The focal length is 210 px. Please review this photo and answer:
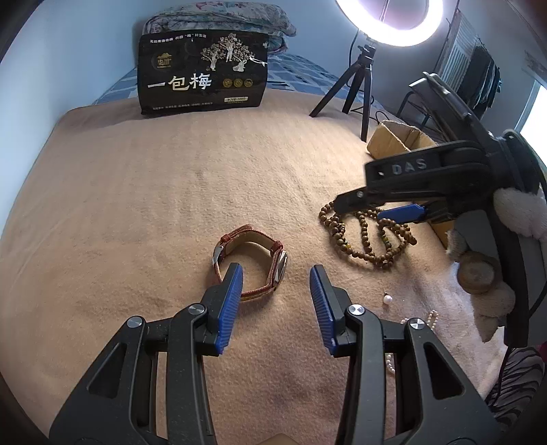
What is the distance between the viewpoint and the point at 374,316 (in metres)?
0.07

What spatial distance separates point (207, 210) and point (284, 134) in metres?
0.19

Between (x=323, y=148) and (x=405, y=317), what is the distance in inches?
10.41

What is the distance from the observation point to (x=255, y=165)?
10.14 inches

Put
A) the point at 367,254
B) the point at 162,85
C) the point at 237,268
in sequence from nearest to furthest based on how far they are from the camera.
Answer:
the point at 237,268 < the point at 367,254 < the point at 162,85

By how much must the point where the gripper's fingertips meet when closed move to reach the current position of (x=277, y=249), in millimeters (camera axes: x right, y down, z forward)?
(2, -8, 37)

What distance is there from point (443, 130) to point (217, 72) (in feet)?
1.15

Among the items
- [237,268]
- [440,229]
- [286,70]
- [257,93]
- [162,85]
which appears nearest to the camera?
[237,268]

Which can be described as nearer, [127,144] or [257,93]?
[127,144]

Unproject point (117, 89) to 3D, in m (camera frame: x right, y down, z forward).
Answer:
(-0.500, -0.401, 0.435)

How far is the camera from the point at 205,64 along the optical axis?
0.28m

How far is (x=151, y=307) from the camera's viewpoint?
132 millimetres

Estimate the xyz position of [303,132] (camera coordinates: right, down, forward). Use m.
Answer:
(0.049, -0.144, 0.340)

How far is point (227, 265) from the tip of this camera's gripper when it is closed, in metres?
0.06

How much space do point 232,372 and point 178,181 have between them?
0.637 feet

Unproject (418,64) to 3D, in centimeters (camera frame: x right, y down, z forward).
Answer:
(149.7, -158.5, 136.7)

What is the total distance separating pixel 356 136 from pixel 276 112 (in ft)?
0.55

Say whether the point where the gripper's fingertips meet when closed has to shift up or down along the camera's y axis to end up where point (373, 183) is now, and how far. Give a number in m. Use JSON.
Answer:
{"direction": "up", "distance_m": 0.055}

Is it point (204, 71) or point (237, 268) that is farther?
point (204, 71)

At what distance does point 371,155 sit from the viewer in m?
0.34

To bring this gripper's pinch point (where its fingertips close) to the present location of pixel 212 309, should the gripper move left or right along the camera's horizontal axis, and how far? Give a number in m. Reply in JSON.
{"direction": "left", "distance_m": 0.025}

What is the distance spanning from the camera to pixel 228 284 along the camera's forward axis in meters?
0.10

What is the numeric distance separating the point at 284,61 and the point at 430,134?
1909mm

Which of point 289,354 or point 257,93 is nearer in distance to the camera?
point 289,354

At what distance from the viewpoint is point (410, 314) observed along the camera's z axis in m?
0.17

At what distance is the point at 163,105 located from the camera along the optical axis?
293 mm

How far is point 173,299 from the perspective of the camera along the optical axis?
0.461 feet
